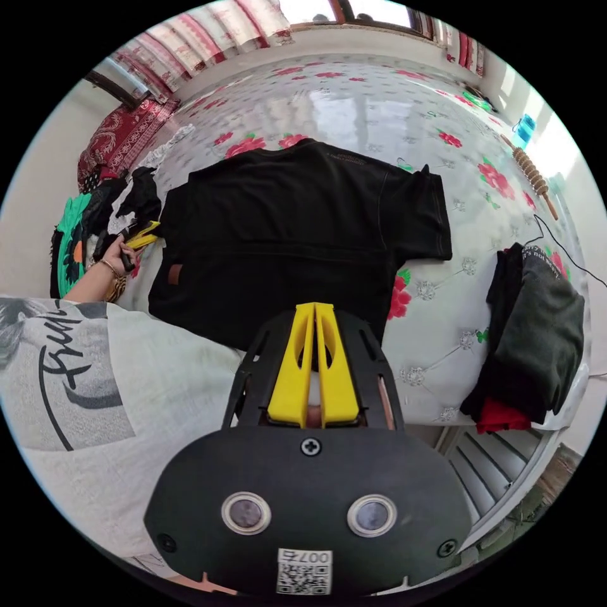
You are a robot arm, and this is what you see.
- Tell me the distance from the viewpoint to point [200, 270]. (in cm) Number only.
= 37.7
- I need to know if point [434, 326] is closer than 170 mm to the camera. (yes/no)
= no
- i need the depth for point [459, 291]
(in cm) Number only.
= 26.2
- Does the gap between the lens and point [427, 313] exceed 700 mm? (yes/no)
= no
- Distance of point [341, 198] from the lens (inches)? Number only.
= 12.3
